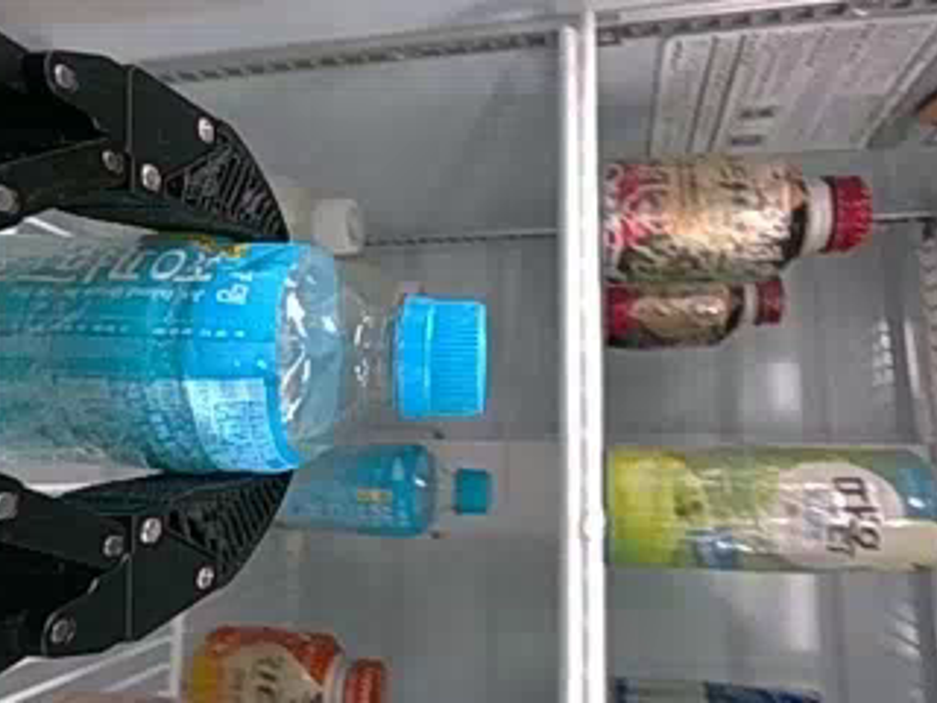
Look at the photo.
Not the length, the width: how wide is the cap at (440,329)? -> 2.4 centimeters
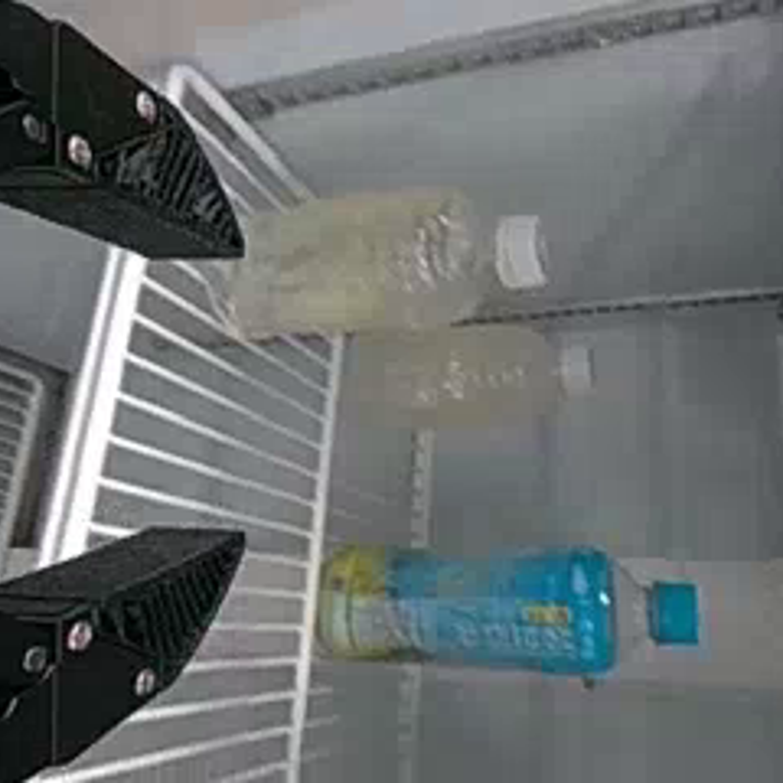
Not the length, the width: how wide is the blue-capped bottle? -> 5.5 centimeters
